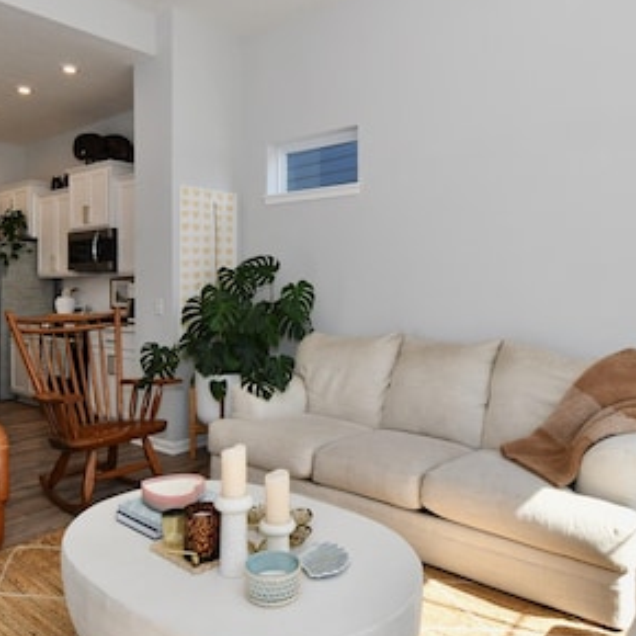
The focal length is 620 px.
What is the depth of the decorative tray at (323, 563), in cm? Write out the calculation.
Edge pixels: (298, 561), (350, 561)
Physical size: about 15.3 cm
Size in the image = 350 - 298 = 52 px
Distance from the camera = focal length * physical size / size in the image = 620 * 15.3 / 52 = 182.4 cm
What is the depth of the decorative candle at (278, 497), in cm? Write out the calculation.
Edge pixels: (277, 469), (277, 524)
Physical size: about 16.4 cm
Size in the image = 524 - 469 = 55 px
Distance from the camera = focal length * physical size / size in the image = 620 * 16.4 / 55 = 184.9 cm
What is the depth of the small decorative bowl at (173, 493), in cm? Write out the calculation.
Edge pixels: (141, 497), (206, 487)
Physical size: about 24.2 cm
Size in the image = sqrt((206 - 141)^2 + (497 - 487)^2) = 66 px
Distance from the camera = focal length * physical size / size in the image = 620 * 24.2 / 66 = 227.3 cm
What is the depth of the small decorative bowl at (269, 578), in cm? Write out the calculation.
Edge pixels: (270, 550), (270, 608)
Physical size: about 15.3 cm
Size in the image = 608 - 550 = 58 px
Distance from the camera = focal length * physical size / size in the image = 620 * 15.3 / 58 = 163.6 cm
